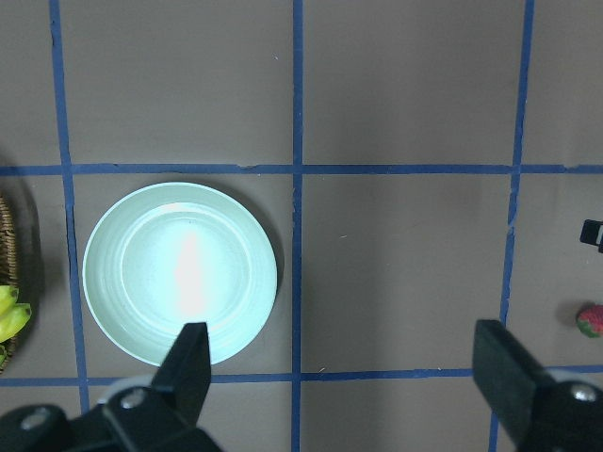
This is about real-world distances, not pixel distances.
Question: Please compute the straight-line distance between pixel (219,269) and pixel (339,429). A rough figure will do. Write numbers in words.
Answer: two hundred forty-one millimetres

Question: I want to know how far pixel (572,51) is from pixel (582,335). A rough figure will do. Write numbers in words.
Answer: three hundred twenty-five millimetres

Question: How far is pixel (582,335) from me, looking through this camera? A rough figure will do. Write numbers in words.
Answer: five hundred twenty-three millimetres

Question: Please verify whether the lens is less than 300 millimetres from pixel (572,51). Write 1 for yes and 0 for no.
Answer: 0

